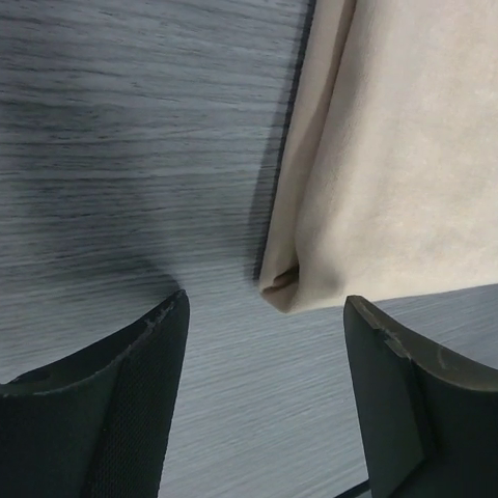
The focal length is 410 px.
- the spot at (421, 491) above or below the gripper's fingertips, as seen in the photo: below
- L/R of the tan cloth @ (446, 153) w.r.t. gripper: right
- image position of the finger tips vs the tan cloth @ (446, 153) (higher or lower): lower
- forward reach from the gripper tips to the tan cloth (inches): 2.1
